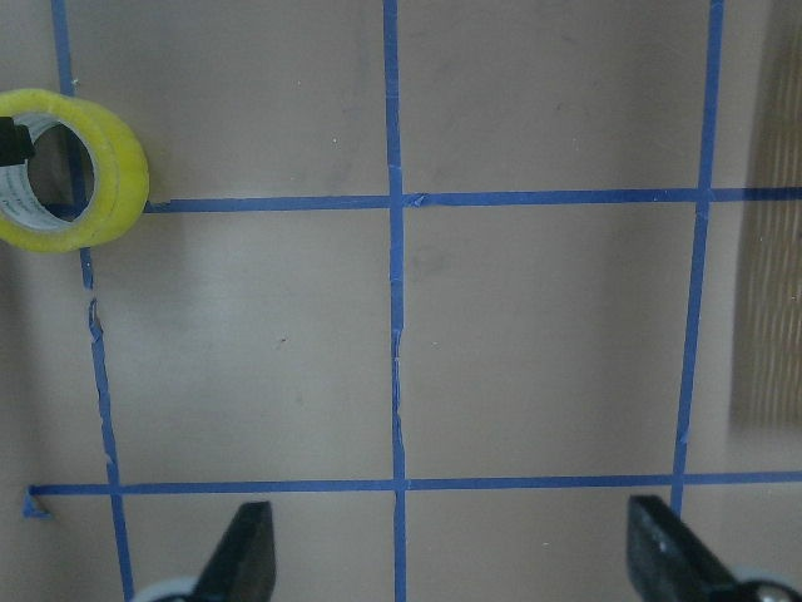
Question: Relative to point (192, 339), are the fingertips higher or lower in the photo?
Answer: Lower.

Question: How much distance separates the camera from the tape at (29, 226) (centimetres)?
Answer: 41.5 centimetres.

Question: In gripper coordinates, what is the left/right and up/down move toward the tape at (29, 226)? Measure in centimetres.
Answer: 28.0 centimetres to the left, 8.2 centimetres up.

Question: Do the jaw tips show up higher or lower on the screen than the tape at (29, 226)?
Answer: Lower.

